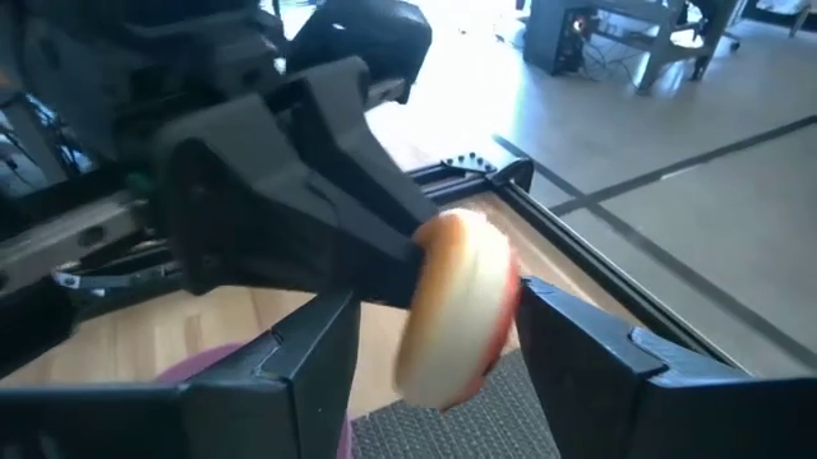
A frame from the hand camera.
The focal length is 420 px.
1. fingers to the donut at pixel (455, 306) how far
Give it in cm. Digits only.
1.7
